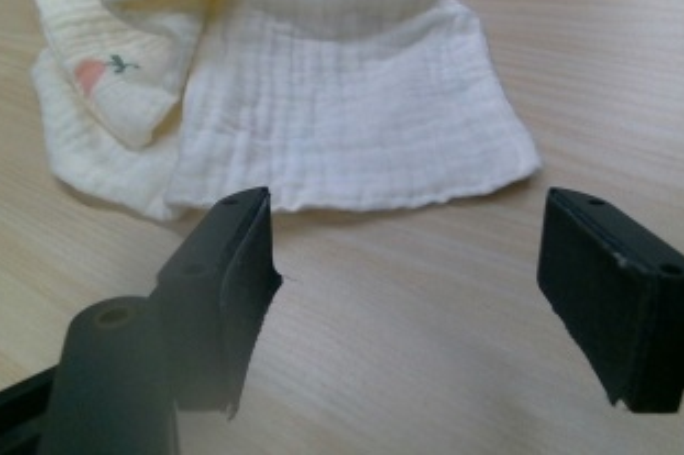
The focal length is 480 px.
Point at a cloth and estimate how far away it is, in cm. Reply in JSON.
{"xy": [339, 93], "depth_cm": 21.1}
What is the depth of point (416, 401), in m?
0.13
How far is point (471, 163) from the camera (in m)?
0.18
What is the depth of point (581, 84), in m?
0.20
